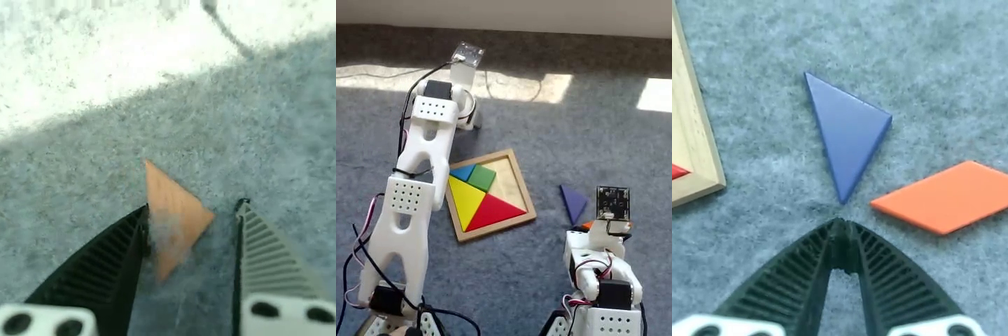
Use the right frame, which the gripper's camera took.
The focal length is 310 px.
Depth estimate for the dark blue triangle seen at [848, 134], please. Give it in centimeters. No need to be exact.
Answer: 15 centimetres.
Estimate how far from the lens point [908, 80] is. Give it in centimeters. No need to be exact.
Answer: 16 centimetres.
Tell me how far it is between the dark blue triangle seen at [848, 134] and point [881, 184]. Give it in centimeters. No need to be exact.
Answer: 3 centimetres.
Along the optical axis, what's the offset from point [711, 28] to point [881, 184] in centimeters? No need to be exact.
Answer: -3 centimetres.
